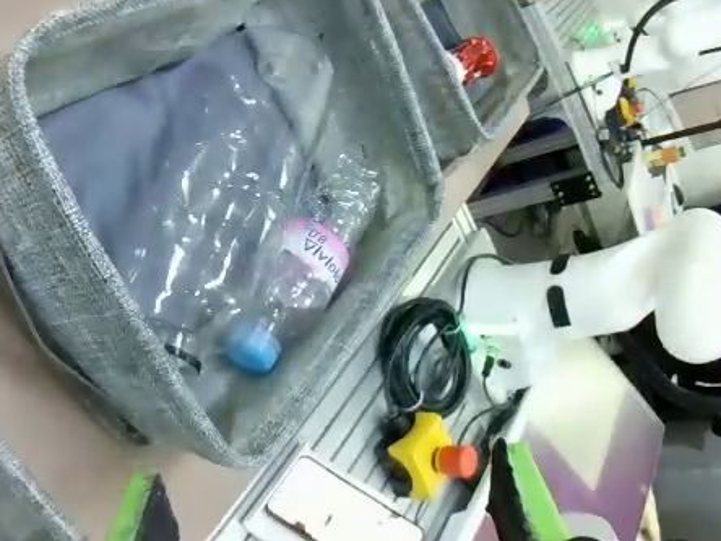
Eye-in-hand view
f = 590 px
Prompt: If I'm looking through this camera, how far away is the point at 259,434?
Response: About 13.5 in.

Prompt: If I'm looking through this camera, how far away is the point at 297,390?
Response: About 14.5 in.

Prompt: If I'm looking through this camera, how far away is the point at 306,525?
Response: About 21.4 in.

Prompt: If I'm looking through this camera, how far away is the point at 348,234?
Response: About 18.8 in.

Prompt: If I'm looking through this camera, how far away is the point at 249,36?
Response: About 17.1 in.

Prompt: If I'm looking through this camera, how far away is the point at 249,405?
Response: About 14.8 in.

